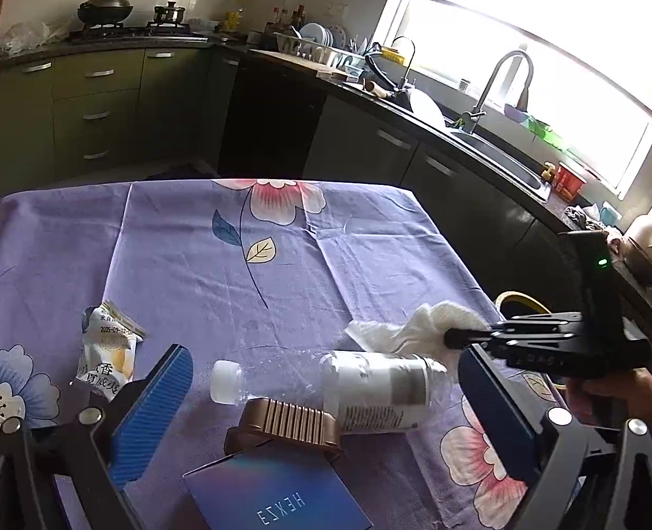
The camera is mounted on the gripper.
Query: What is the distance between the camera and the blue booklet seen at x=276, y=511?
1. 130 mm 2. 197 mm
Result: 1
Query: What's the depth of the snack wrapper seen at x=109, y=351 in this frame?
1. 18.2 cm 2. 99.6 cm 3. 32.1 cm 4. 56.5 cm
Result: 1
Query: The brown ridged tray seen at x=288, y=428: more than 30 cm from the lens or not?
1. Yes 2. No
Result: 2
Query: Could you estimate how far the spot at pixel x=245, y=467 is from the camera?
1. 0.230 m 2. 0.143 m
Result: 2
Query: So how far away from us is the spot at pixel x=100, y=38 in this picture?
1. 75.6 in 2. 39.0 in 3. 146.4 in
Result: 2
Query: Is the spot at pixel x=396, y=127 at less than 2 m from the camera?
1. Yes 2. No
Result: 1
